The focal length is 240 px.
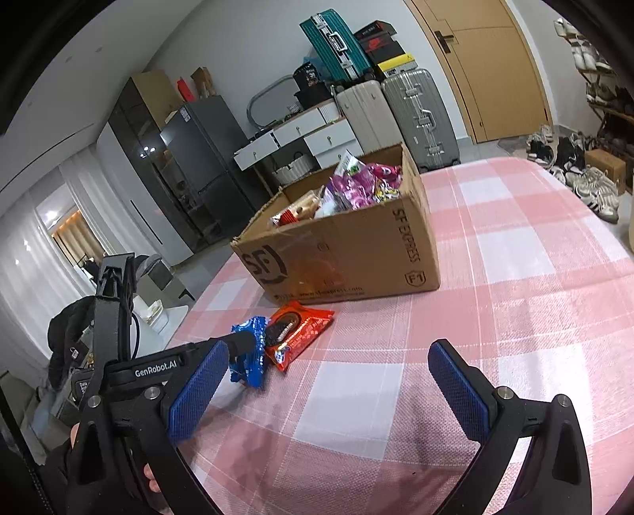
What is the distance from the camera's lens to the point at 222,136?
6.730 feet

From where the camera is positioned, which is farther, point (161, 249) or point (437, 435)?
point (161, 249)

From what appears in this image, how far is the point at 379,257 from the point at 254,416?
21.2 cm

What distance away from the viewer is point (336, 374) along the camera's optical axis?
22.3 cm

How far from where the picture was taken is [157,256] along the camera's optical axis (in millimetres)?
1834

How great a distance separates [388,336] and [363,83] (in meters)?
1.962

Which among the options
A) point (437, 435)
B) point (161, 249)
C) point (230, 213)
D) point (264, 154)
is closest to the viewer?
point (437, 435)

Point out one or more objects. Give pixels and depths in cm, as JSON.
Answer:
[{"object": "box", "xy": [348, 253], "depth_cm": 23.4}, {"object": "red pack", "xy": [301, 330], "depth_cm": 25.8}, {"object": "fridge", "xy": [202, 166], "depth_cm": 212.3}, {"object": "blue pack", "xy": [251, 356], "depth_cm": 23.6}]

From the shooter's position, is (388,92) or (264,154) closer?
(388,92)

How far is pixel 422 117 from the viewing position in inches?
58.20

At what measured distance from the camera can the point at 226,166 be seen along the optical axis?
2104 mm

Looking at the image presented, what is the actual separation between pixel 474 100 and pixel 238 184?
2541 millimetres

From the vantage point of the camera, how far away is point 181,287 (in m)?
1.954

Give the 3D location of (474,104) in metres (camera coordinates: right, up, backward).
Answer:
(1.445, 1.645, -1.622)

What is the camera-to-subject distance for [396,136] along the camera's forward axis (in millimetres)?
1674

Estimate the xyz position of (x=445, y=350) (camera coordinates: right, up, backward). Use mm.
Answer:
(53, -35, -95)

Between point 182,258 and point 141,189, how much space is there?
4.048 feet

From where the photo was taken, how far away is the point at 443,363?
0.309 feet
